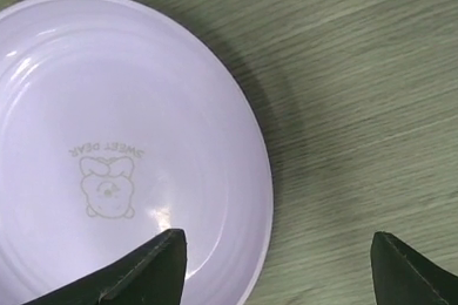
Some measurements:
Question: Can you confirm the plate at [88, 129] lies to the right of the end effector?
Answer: No

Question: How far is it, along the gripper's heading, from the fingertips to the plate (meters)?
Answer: Around 0.102 m

